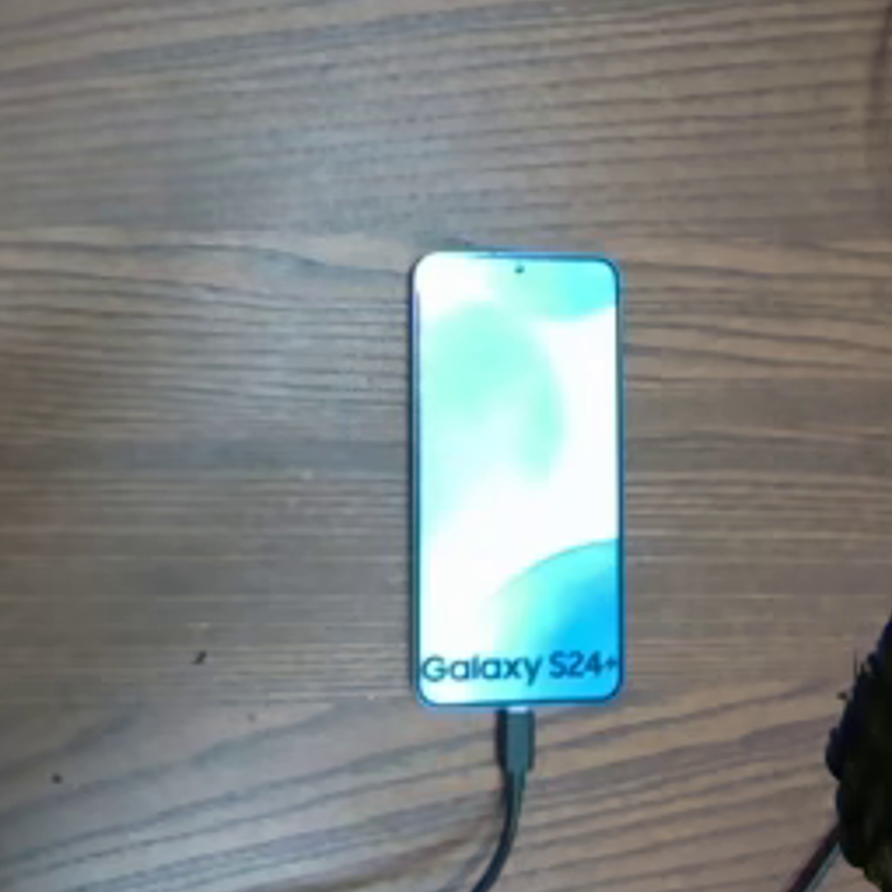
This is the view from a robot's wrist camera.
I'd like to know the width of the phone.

Probably around 0.074 m.

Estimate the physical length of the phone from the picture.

About 0.157 m, I think.

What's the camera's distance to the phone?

Looks like 0.401 m.

